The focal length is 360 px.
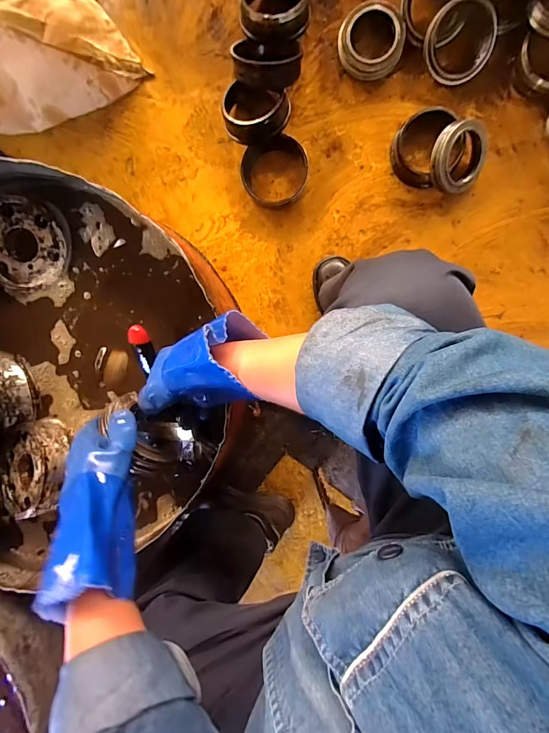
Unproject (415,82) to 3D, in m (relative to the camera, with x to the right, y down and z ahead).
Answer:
(0.255, -0.512, 0.648)

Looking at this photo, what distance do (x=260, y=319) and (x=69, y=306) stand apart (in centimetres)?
35.6

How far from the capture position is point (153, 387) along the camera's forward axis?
0.396 m

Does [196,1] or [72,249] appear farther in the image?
[196,1]

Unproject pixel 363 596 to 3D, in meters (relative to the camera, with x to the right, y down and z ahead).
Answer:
(0.051, 0.130, 0.204)

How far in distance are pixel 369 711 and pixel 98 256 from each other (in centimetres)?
51.1

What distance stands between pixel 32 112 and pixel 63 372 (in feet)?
1.729

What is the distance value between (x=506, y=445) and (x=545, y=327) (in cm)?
65.5

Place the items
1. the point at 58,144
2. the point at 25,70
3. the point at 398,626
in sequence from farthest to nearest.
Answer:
1. the point at 58,144
2. the point at 25,70
3. the point at 398,626

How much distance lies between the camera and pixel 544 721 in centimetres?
13.1

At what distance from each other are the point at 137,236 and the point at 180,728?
505 millimetres

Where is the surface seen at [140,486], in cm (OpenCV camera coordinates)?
(-19.4, 17.3, 52.0)

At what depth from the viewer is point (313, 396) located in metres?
0.262

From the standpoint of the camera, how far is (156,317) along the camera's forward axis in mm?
489

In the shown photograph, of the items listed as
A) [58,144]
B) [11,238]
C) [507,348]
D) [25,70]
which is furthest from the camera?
[58,144]

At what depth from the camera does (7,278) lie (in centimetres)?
47.8

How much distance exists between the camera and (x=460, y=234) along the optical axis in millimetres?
676

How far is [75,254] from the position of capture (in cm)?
47.6

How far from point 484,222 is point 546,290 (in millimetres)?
171

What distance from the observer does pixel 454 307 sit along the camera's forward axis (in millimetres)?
282

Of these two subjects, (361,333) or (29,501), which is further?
(29,501)

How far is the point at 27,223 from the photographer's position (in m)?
0.461

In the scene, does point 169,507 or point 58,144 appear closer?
point 169,507
